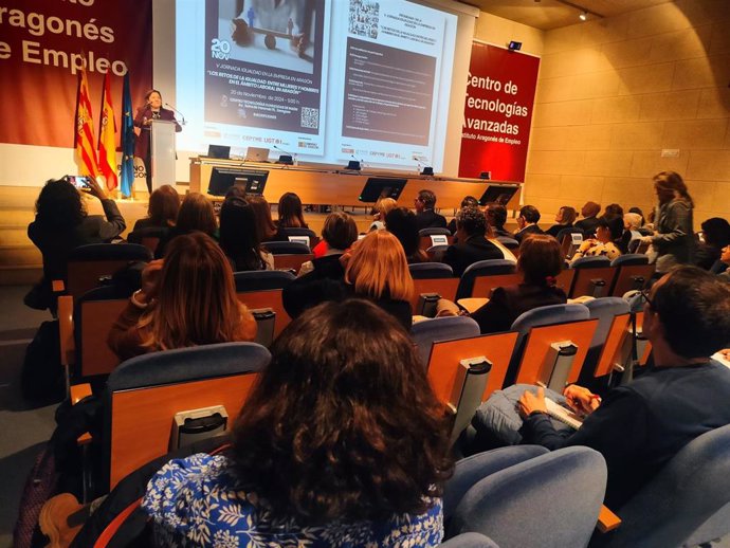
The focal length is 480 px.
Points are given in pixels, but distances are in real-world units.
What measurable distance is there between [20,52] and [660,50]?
32.0 feet

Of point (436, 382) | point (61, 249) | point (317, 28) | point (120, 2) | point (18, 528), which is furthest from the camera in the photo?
point (317, 28)

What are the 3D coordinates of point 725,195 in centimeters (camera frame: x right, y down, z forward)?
(576, -126, 766)

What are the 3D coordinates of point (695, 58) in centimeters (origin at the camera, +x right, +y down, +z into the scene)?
(551, -359, 798)

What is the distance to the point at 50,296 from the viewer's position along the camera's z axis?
283 cm

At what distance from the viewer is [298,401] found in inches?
27.9

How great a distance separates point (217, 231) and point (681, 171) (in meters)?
8.27

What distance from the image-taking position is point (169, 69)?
6656 mm

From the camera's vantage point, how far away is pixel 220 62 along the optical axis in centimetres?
676

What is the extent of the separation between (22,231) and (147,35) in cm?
317

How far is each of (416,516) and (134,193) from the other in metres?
6.89

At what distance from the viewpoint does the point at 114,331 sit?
164 cm

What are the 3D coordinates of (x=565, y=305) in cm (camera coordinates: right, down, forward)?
(90, 14, 216)

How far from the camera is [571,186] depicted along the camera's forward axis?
392 inches

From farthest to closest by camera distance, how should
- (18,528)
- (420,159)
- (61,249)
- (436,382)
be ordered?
(420,159) → (61,249) → (436,382) → (18,528)

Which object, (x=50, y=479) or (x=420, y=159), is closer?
(x=50, y=479)

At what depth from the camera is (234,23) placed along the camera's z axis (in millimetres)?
6707

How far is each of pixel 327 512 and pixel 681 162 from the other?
956 centimetres

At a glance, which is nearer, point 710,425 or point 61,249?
point 710,425

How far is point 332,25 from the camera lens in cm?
752

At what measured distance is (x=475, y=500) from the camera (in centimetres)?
90

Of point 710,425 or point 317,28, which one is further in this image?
point 317,28

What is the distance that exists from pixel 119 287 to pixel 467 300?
1808 millimetres
